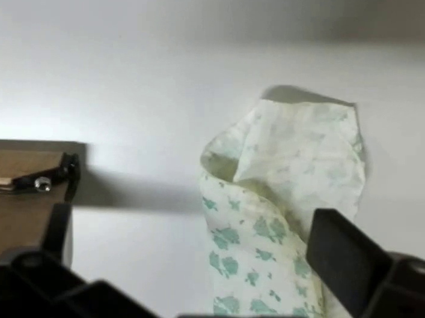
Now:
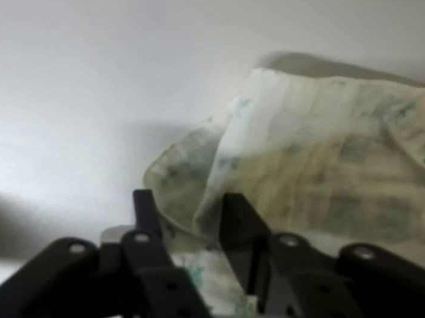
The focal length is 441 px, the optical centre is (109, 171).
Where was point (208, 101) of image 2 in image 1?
[232, 115]
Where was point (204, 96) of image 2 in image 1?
[229, 113]
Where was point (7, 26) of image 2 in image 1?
[116, 78]
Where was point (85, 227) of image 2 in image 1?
[163, 188]
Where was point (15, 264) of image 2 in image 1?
[124, 210]
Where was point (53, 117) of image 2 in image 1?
[143, 127]
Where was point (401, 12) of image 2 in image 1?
[338, 63]
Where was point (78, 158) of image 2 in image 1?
[158, 150]
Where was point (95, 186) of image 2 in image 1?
[169, 165]
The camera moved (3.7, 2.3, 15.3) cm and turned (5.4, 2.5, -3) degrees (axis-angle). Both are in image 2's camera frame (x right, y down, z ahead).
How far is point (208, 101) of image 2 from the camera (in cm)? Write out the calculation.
Same point in image 1: (232, 115)
Lens distortion: small
Corrected for the turn = (232, 115) rotated by (-5.4, -2.5, 3) degrees = (212, 163)
Disparity in y = 163 - 101 = 62 px
Pixels from centre = 163 - 171 = -8 px
Depth = (focal length · move down - pixels from centre · move ahead) / disparity = (441 · 2.3 - (-8) · 15.3) / 62 = (1014.3 - (-122.4)) / 62 = 1136.7 / 62 = 18.3 cm
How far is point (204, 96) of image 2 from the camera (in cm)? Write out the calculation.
Same point in image 1: (229, 113)
Lens distortion: small
Corrected for the turn = (229, 113) rotated by (-5.4, -2.5, 3) degrees = (210, 161)
Disparity in y = 161 - 96 = 65 px
Pixels from centre = 161 - 171 = -10 px
Depth = (focal length · move down - pixels from centre · move ahead) / disparity = (441 · 2.3 - (-10) · 15.3) / 65 = (1014.3 - (-153)) / 65 = 1167.3 / 65 = 18.0 cm
